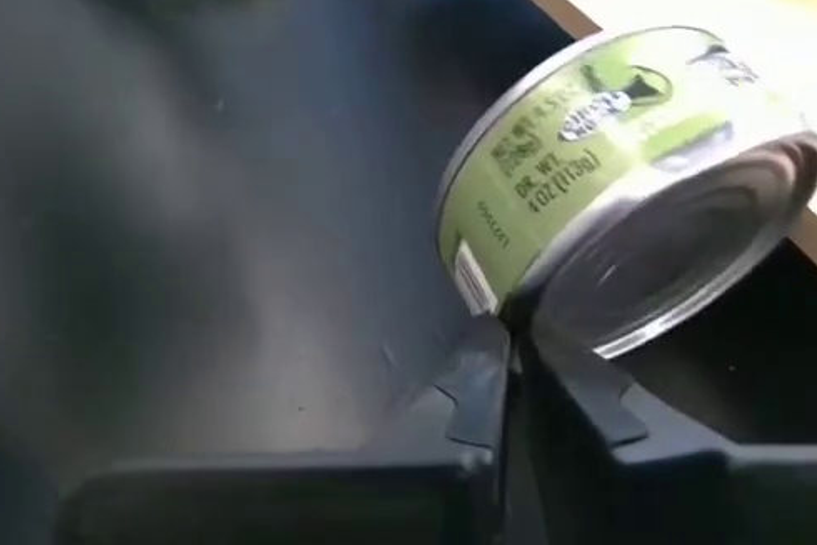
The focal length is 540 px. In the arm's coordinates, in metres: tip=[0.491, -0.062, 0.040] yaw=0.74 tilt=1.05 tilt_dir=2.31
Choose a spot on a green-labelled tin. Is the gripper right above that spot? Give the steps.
Green-labelled tin: pixel (626, 180)
Spot straight below the gripper: (520, 339)
Gap right in the image ≈ 0.014 m
Gap up in the image ≈ 0.010 m
Image right, in the arm's axes = (cos(yaw), sin(yaw)) = (cos(0.74), sin(0.74)) = (0.738, 0.674)
Image up, in the arm's axes = (-sin(yaw), cos(yaw)) = (-0.674, 0.738)
Move = gap right × image right + gap up × image up = 0.014 × (0.738, 0.674) + 0.010 × (-0.674, 0.738) = (0.004, 0.017) m
Goal = tip + move = (0.491, -0.062) + (0.004, 0.017) = (0.495, -0.045) m
Distance to move = √(0.004² + 0.017²) = 0.017 m
Lined up (within 0.02 m)? 0.017 < 0.02, so yes
